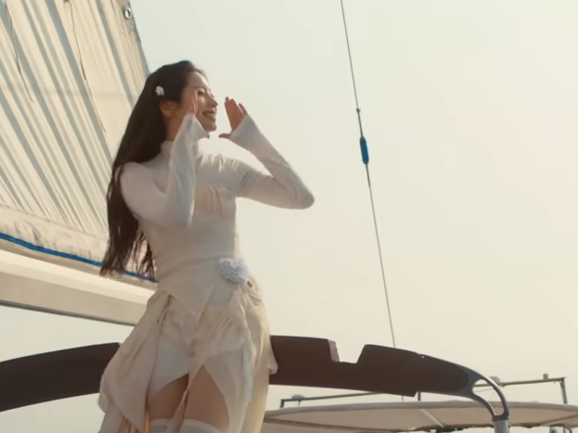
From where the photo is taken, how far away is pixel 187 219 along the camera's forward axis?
296 cm

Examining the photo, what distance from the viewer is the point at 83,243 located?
3656 millimetres

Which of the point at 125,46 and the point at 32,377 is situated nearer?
the point at 32,377

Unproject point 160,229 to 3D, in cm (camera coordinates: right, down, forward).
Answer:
(-37, 4, 325)

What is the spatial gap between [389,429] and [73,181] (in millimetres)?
3309

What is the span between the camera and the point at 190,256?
312cm

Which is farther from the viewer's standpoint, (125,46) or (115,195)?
(125,46)

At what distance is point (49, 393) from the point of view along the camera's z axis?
3.37 meters

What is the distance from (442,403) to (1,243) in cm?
237

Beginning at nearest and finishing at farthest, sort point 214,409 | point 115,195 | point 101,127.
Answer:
point 214,409, point 115,195, point 101,127

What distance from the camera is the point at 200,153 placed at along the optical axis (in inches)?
128

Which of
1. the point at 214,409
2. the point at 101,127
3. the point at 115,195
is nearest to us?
the point at 214,409

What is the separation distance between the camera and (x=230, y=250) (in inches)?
125

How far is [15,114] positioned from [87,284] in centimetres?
60

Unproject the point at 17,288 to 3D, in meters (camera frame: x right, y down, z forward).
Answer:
(-0.76, 0.21, 3.14)

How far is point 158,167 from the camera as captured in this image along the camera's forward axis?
3.23 m

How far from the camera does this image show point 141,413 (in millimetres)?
3021

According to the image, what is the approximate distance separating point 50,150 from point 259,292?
3.39 feet

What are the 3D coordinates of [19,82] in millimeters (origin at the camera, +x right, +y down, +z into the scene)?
(-877, -438, 3678)

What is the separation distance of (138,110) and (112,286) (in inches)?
25.3

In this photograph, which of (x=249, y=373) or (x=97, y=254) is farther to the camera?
(x=97, y=254)

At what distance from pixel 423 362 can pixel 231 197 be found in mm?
771

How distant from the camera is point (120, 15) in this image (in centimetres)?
473
